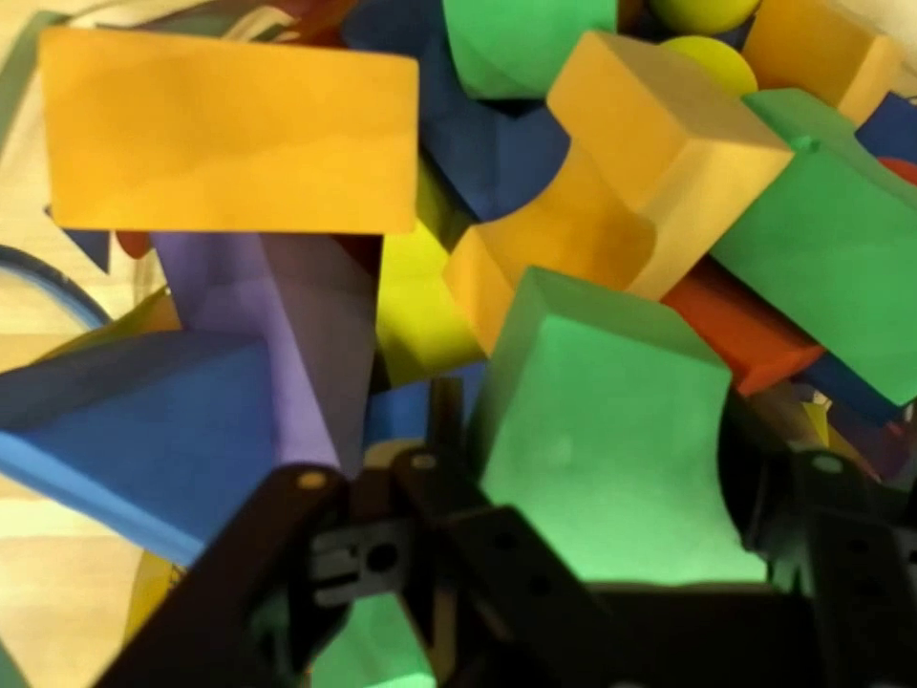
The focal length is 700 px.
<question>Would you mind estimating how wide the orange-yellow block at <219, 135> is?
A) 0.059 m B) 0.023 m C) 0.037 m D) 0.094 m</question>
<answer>C</answer>
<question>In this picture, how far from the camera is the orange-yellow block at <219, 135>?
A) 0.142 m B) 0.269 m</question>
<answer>A</answer>
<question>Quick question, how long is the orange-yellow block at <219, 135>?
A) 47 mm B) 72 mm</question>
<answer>B</answer>
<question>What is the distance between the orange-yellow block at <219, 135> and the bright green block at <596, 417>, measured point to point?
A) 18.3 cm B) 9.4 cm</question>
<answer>B</answer>
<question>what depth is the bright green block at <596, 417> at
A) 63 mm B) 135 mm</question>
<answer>B</answer>
